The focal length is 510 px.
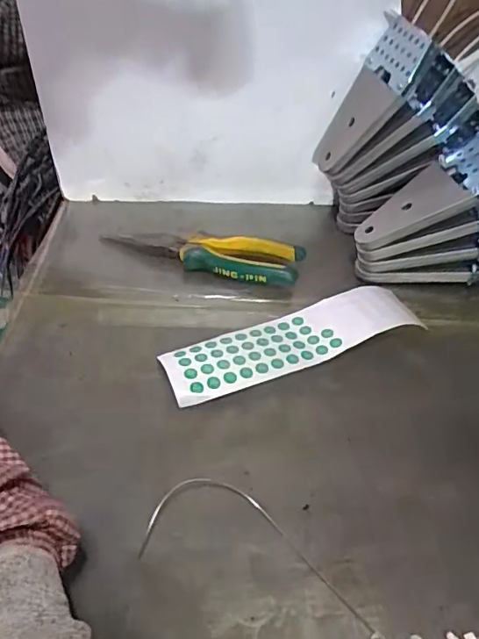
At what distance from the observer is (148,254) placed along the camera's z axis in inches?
19.55

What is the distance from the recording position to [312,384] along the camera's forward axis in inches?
15.35

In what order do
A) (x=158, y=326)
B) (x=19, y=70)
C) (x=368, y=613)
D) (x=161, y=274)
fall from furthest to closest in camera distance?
(x=19, y=70) → (x=161, y=274) → (x=158, y=326) → (x=368, y=613)

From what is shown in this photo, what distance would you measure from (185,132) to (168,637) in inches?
17.58

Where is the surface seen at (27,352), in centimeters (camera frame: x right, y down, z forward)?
(-16.7, 2.6, 40.3)

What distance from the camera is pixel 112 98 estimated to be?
1.662ft

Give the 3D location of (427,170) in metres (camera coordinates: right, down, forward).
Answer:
(0.167, -0.132, 0.456)

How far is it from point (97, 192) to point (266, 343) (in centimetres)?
28.4

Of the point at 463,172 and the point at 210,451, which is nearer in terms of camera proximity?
the point at 210,451

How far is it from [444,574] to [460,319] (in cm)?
22.5

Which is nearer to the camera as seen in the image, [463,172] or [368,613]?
[368,613]

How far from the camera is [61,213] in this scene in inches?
21.66

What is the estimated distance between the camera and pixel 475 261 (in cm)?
45.2

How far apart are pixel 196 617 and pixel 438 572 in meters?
0.140

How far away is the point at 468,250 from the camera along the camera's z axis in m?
0.445

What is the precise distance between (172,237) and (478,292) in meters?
0.293

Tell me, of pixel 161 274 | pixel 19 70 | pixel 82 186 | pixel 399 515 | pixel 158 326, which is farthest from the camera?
pixel 19 70

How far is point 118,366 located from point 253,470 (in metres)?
0.134

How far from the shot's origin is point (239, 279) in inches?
18.22

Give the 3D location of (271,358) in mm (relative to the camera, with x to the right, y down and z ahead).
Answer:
(25, 30, 394)

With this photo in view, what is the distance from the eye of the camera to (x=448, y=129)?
446 millimetres

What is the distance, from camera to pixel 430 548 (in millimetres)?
307

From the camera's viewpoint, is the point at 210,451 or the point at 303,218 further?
the point at 303,218
